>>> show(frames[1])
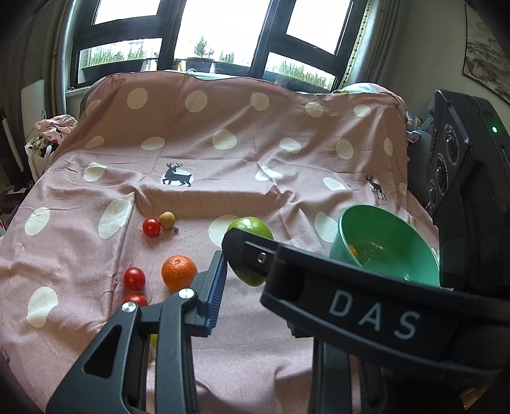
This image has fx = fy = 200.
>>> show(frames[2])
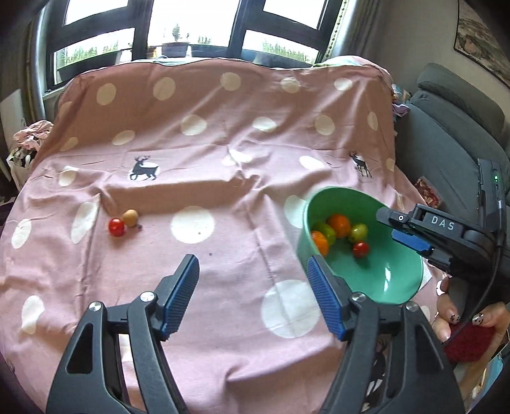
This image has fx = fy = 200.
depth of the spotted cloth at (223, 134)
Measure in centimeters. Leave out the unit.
46
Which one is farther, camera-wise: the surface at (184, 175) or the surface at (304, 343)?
surface at (184, 175)
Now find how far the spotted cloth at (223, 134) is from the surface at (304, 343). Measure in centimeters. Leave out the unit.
46
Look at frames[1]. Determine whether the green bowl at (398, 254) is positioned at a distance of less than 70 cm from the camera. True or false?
true
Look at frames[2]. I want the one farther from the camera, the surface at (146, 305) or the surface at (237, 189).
surface at (237, 189)
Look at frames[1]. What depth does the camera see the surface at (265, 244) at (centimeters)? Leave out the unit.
9
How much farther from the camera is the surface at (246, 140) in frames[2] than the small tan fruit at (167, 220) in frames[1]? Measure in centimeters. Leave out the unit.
20
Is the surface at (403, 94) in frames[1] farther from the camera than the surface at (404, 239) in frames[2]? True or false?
true
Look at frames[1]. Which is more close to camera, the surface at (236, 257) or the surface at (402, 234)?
surface at (236, 257)
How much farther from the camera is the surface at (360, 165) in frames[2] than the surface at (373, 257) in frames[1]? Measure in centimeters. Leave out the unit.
21
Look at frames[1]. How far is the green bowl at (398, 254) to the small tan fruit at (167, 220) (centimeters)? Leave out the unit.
41
